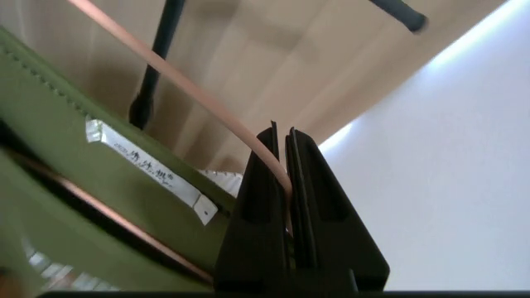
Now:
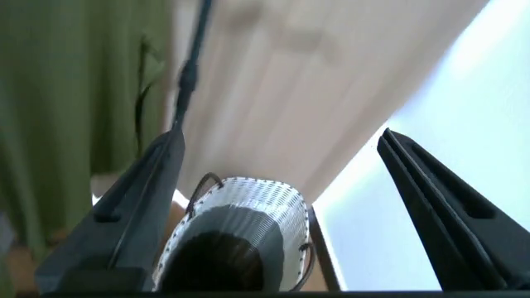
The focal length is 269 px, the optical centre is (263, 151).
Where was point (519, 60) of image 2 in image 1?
[486, 94]
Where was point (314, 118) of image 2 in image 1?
[285, 109]
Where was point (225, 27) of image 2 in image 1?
[195, 17]
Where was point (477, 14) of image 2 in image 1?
[463, 34]
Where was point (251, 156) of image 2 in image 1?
[217, 136]
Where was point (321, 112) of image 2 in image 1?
[293, 104]
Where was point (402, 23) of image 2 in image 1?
[388, 32]
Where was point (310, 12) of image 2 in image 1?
[293, 12]
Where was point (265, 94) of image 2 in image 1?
[236, 85]
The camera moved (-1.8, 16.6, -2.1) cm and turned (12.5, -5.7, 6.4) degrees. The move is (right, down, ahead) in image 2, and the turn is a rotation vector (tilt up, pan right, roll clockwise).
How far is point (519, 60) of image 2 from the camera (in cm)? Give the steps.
Match in image 1: (486, 94)
Lens distortion: too large to triangulate
Depth: about 67.8 cm
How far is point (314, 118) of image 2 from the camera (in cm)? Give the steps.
Match in image 1: (285, 109)
Lens distortion: small
Without the rotation = (285, 109) rotated by (-12.5, 5.7, -6.4) degrees = (310, 164)
Parallax in y = 164 - 118 = 46 px
Pixels from centre = 164 - 151 = 13 px
Depth = (focal length * move down - pixels from centre * move ahead) / parallax = (269 * 16.6 - 13 * (-2.1)) / 46 = (4465.4 - (-27.3)) / 46 = 4492.7 / 46 = 97.7 cm
